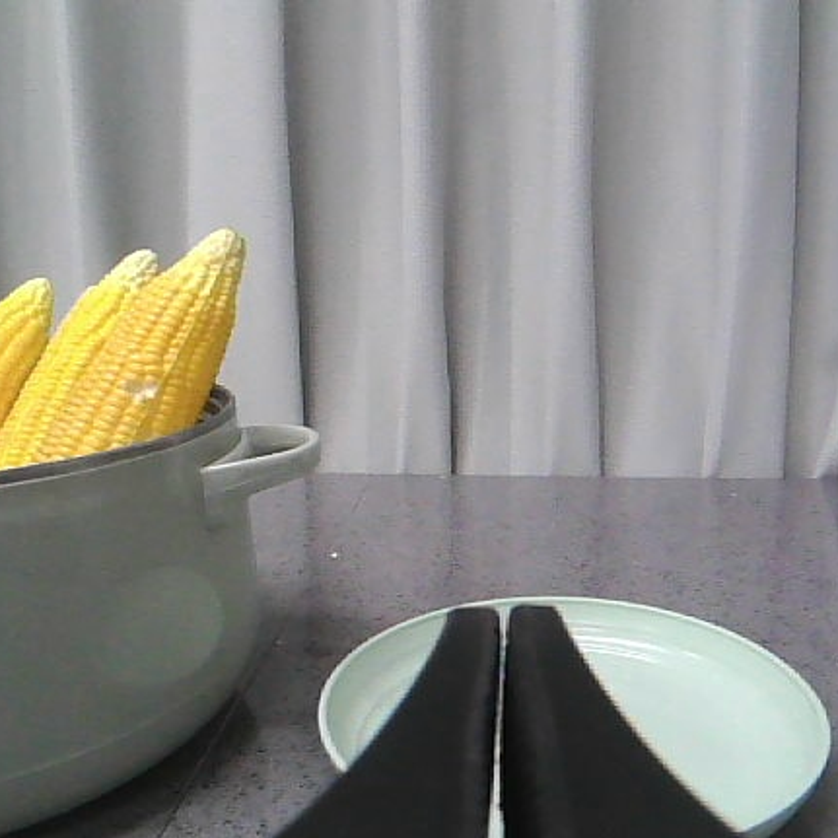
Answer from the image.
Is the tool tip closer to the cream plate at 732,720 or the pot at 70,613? Should be the pot.
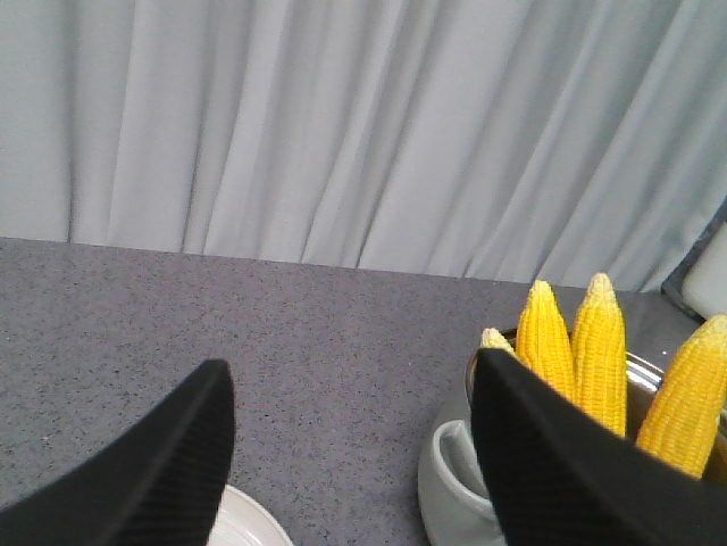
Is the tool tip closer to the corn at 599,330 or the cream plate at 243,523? Should be the cream plate.
